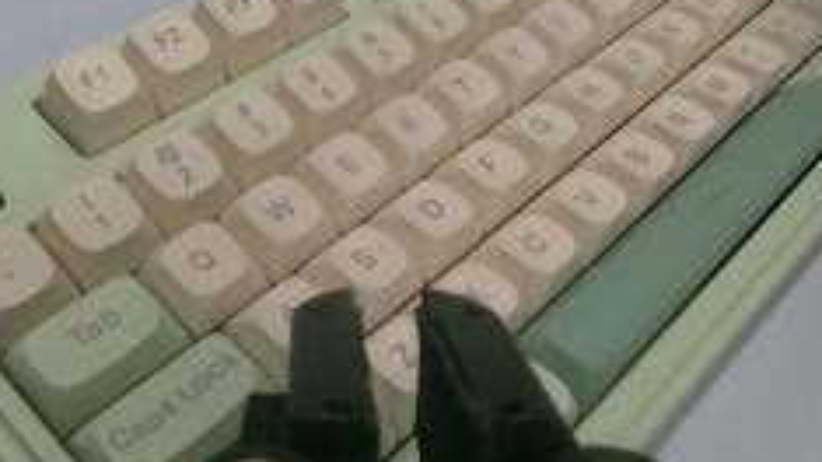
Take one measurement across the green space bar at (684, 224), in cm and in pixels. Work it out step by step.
Actual span ≈ 1.7 cm
Edge pixels: (661, 201), (721, 261)
Span in pixels = √((721 - 661)² + (261 - 201)²) = 85 px
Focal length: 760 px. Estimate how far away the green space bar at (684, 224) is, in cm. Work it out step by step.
Depth = focal length · actual span / span in pixels = 760 · 1.7 / 85 = 15.2 cm
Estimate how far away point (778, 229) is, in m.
0.167
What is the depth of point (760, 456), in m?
0.160
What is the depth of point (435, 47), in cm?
17.6
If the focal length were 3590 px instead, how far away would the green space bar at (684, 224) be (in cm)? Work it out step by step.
Depth = focal length · actual span / span in pixels = 3590 · 1.7 / 85 = 71.8 cm
